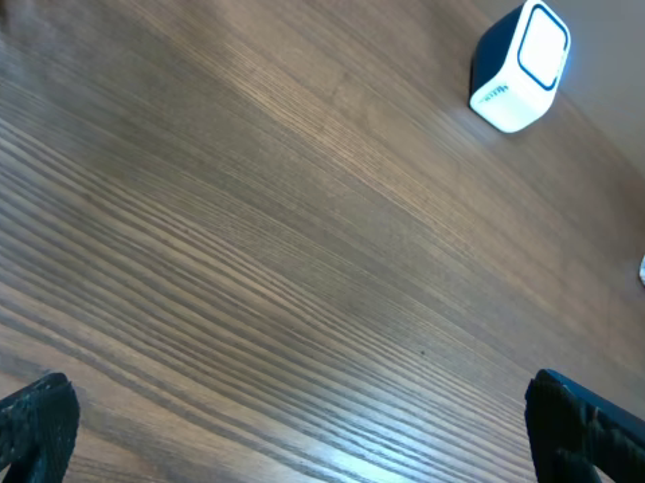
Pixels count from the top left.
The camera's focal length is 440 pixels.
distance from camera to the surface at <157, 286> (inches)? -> 10.8 inches.
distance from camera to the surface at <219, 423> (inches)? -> 10.8 inches.
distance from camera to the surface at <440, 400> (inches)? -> 15.2 inches.
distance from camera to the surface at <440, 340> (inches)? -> 15.9 inches.
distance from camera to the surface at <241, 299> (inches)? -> 12.0 inches.
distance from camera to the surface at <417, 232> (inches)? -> 16.7 inches.
